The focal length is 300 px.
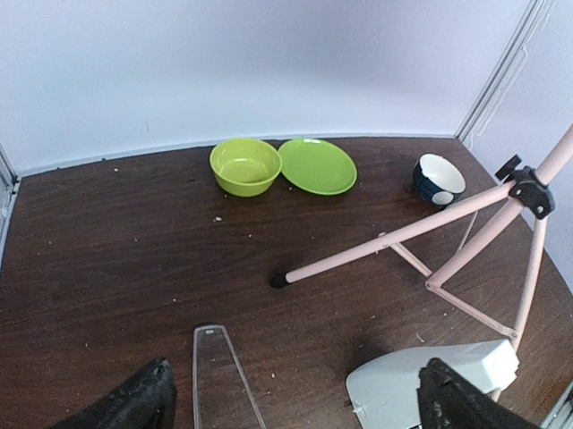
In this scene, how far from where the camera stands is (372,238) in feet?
1.587

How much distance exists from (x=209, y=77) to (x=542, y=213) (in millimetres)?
516

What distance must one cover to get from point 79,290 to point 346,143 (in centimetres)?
57.0

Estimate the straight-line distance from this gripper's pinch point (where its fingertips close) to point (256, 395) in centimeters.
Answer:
25.7

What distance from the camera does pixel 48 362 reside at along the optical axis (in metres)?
0.254

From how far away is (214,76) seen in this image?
1.522 feet

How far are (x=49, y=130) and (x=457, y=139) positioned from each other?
3.318 ft

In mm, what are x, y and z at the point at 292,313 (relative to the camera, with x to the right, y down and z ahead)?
(-3, 115, 377)

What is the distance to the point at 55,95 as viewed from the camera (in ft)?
1.169

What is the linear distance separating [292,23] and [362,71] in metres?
0.192

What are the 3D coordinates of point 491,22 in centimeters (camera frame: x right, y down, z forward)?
(49.5, -50.5, 52.6)

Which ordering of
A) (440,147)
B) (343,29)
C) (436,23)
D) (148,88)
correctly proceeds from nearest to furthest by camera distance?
(148,88) → (343,29) → (436,23) → (440,147)

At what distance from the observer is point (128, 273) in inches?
13.98

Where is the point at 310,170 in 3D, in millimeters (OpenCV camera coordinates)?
(29, -98, 544)

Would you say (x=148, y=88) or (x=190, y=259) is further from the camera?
(x=148, y=88)

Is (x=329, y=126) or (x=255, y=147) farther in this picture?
(x=329, y=126)

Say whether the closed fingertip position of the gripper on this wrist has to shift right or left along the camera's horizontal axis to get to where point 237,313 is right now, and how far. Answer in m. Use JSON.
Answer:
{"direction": "left", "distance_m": 0.072}

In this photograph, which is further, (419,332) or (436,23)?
(436,23)

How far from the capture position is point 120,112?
44.0cm

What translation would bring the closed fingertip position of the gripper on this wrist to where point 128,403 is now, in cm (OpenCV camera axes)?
(-4.6, -0.4, -3.0)

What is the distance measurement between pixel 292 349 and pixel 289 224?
0.633 feet

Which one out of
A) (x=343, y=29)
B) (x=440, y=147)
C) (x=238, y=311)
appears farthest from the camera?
(x=440, y=147)

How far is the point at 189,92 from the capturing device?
1.541ft

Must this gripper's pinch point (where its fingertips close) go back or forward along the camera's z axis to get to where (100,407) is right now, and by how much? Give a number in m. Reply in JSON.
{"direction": "back", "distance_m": 0.036}

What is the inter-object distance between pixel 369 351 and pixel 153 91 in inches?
20.60

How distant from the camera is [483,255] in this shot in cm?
52.1

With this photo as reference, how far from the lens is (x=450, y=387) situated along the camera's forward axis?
0.071 metres
